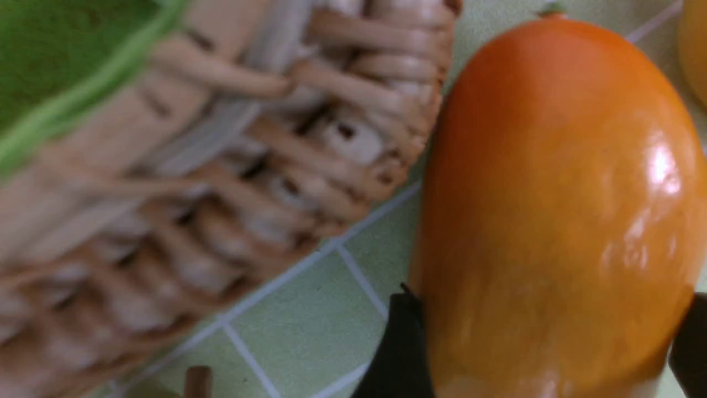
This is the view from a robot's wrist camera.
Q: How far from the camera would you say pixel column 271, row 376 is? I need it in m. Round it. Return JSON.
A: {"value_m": 0.18}
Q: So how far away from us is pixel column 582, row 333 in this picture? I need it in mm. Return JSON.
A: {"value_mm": 99}
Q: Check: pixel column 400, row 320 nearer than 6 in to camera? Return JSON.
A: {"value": true}
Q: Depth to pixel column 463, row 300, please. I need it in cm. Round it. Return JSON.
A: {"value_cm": 10}
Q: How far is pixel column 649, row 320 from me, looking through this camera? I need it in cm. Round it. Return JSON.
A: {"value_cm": 10}
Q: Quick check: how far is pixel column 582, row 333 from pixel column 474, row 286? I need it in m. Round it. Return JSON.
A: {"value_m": 0.02}
